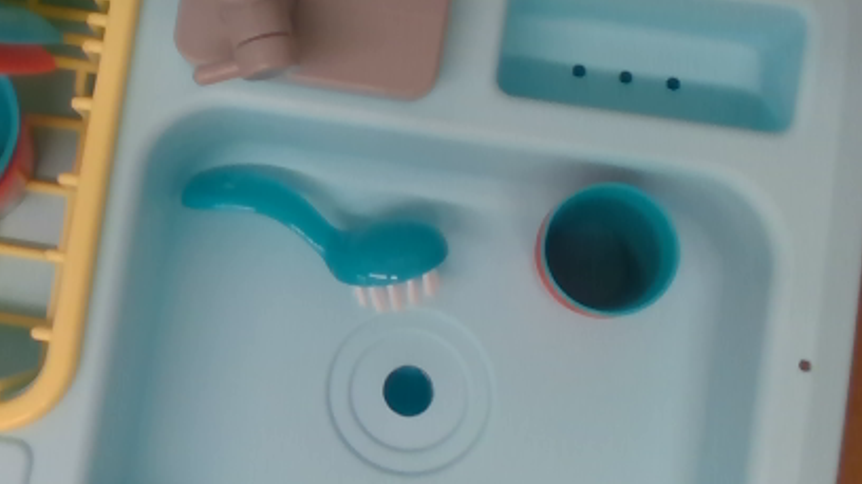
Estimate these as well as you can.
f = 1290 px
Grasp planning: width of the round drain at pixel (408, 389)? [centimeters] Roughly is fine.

6 cm

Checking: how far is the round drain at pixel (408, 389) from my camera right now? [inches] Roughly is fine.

18 in

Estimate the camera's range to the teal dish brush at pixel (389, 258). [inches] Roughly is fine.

17 in

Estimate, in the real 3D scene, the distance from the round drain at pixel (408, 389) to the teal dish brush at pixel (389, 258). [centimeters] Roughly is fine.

6 cm

